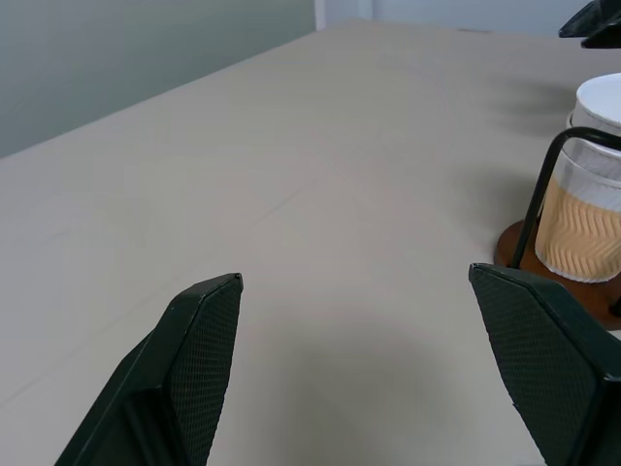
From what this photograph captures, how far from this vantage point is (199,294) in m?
0.08

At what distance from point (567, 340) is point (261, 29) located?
36.57 inches

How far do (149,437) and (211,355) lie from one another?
2.0cm

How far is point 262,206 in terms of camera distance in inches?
13.87

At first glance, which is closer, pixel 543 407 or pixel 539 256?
pixel 543 407

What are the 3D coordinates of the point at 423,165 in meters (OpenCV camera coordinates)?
(0.111, -0.068, 0.376)

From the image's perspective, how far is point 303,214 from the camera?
0.34m

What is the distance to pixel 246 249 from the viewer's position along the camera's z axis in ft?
1.03

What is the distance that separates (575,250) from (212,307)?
0.785 ft

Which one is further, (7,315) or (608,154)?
(7,315)

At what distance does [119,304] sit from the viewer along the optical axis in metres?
0.28

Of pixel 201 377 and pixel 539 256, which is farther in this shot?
pixel 539 256

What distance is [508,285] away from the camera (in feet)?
0.27

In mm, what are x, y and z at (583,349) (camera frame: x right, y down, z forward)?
(44, 19, 61)

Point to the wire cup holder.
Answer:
(542, 183)

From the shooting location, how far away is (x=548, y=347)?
0.227ft

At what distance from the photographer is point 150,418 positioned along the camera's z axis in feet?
0.20
